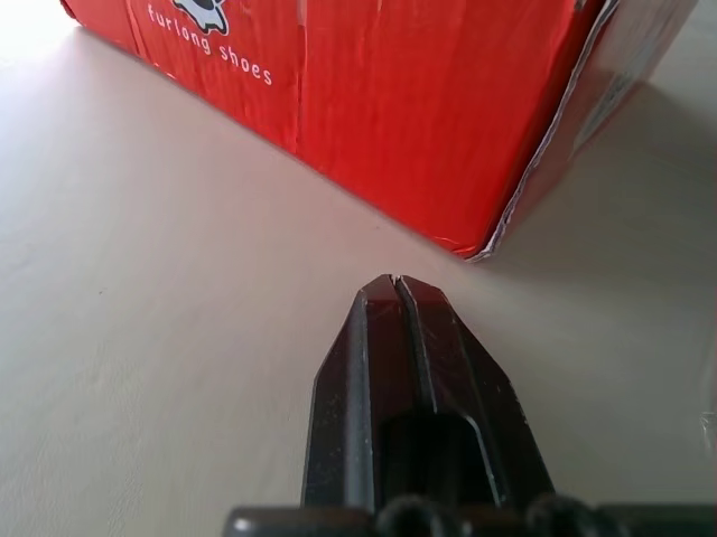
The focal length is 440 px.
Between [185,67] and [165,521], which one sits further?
[185,67]

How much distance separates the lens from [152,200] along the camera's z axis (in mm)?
122

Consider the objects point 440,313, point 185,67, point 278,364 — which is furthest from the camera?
point 185,67

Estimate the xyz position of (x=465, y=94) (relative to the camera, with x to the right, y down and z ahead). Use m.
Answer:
(0.020, -0.033, 0.082)

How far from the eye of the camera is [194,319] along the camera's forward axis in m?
0.100

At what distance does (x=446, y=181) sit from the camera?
9.8cm

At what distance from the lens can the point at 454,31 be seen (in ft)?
0.248

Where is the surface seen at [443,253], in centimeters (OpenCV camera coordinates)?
(2.2, -0.5, 11.5)

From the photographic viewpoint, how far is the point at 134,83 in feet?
0.505

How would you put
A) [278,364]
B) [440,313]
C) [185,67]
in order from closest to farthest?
[440,313]
[278,364]
[185,67]

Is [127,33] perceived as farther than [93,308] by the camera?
Yes

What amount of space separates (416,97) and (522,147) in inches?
0.95

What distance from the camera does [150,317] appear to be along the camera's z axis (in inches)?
3.95

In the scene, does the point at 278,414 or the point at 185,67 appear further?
the point at 185,67

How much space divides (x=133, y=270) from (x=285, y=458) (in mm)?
60

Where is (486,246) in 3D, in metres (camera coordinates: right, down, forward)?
(0.030, -0.006, 0.105)

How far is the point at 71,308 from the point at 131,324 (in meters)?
0.016

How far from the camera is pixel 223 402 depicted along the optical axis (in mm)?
89

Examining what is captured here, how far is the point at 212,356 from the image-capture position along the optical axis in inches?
3.75

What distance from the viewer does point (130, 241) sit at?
11.3 cm

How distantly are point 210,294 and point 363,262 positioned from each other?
38 millimetres
